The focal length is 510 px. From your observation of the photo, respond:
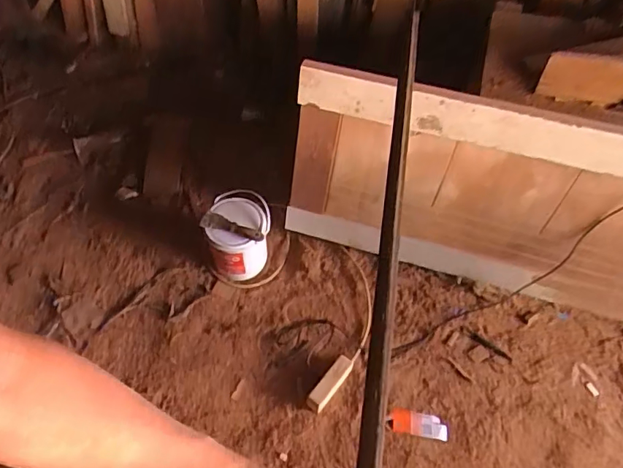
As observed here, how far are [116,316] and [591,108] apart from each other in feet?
4.800

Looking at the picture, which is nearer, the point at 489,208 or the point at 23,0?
the point at 489,208

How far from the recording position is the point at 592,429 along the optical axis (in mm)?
1390

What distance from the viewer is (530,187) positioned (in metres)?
1.363

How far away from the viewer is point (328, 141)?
1.391 meters

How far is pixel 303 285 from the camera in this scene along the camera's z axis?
1.552 meters

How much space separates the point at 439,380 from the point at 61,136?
5.586 ft

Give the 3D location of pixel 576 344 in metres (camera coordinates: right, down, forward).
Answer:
(0.769, 0.321, 1.545)

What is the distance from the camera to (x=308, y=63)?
124.5cm

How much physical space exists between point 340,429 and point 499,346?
505mm

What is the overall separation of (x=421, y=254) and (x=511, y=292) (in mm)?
282

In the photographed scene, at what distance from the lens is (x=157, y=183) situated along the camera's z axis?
5.992 feet

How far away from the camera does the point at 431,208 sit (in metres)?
1.515

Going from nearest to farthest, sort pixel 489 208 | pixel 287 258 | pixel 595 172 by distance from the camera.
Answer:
1. pixel 595 172
2. pixel 489 208
3. pixel 287 258

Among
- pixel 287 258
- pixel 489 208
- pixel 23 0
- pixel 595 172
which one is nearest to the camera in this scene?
pixel 595 172

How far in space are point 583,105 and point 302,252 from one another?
87.3 cm

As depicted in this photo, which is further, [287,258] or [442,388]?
[287,258]

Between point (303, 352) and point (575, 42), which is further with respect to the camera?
point (575, 42)

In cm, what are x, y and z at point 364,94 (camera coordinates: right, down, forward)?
(12.8, -34.4, 126.7)

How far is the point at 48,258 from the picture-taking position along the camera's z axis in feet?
5.358

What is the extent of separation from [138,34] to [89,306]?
142.1 cm

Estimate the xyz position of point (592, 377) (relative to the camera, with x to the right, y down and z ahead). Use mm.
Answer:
(786, 404, 1493)

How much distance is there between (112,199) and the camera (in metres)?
1.595
